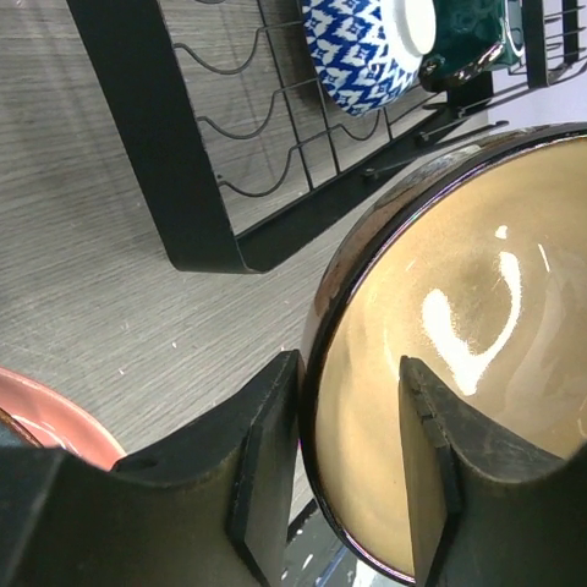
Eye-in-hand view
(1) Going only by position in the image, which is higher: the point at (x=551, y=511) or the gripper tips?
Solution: The gripper tips.
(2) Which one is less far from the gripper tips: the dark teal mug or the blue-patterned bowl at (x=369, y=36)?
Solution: The blue-patterned bowl.
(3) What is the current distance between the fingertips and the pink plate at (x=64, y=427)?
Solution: 0.110 m.
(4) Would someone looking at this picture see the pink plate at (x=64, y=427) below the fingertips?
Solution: Yes.
